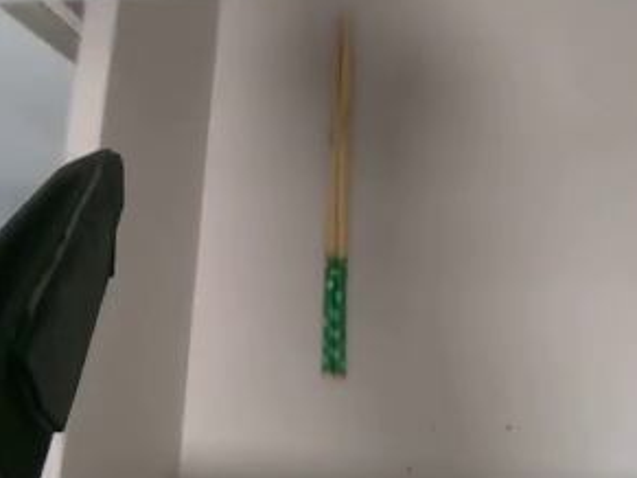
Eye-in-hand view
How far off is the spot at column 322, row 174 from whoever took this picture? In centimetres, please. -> 46.1 cm, roughly.
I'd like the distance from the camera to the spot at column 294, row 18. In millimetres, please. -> I'd say 476 mm.
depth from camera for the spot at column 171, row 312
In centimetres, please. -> Maybe 43.0 cm.
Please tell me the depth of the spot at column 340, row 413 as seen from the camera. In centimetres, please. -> The depth is 44.0 cm.
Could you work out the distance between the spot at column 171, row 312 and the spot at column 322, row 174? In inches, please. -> 5.0 in or so.
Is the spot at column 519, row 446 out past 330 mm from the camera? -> Yes.
